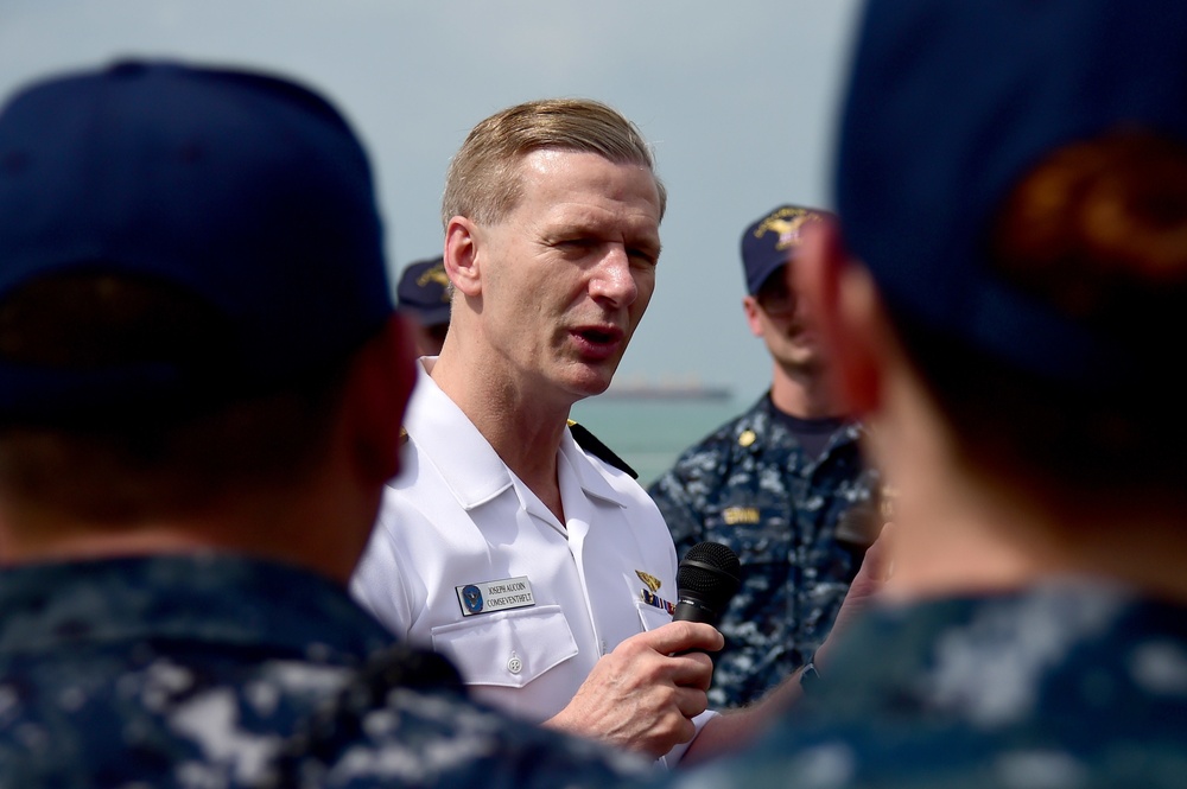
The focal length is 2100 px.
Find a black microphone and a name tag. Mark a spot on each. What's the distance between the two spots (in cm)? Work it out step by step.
Black microphone: at (706, 583), depth ≈ 202.4 cm
Name tag: at (495, 596), depth ≈ 189.3 cm
Gap in the image plane ≈ 19.8 cm
Depth gap = 202.4 - 189.3 = 13.1 cm
Straight-line distance = sqrt(gap in the image plane^2 + depth gap^2) = sqrt(19.8^2 + 13.1^2) = 23.7 cm
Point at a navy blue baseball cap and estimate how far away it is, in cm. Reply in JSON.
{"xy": [773, 242], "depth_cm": 309.2}
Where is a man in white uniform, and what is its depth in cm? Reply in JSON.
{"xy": [519, 465], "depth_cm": 206.5}
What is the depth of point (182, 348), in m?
1.222
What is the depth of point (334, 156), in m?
1.263
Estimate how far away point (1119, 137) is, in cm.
109.6
